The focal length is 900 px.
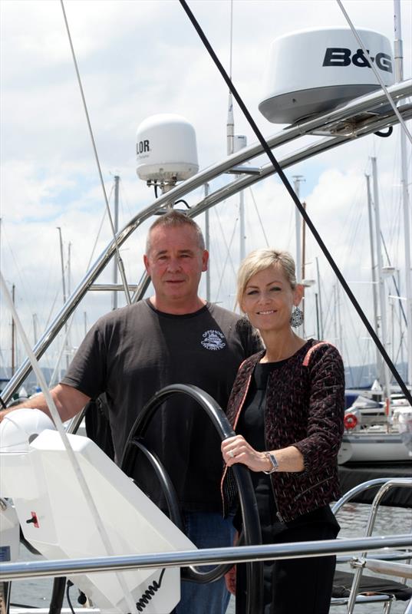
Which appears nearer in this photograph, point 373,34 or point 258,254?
point 258,254

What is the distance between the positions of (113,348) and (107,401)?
0.73 ft

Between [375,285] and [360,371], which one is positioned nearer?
[375,285]

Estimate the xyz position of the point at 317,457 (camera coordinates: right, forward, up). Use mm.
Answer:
(276, 2230, -372)

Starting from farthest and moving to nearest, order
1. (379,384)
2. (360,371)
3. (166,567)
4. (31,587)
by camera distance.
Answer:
(360,371)
(379,384)
(31,587)
(166,567)

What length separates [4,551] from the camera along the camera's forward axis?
240 centimetres

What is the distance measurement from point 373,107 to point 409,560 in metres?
1.82

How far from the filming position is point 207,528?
9.60 ft

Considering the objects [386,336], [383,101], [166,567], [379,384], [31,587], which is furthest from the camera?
[379,384]

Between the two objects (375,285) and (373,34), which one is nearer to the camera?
(373,34)

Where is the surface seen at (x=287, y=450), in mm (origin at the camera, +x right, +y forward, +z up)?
(200, 2205, -353)

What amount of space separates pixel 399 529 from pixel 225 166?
1103 cm

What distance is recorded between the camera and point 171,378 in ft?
9.61

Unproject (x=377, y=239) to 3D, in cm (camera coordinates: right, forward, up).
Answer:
(499, 2608, 197)

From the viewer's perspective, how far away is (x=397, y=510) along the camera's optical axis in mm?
15594

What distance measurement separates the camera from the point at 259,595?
2.15 metres

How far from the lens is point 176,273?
301 cm

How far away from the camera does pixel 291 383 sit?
7.72 ft

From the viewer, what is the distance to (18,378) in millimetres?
3951

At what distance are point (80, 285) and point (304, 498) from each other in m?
2.10

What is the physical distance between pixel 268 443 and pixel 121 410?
0.80 m

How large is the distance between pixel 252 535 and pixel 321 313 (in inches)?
1359

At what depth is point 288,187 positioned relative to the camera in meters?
2.76
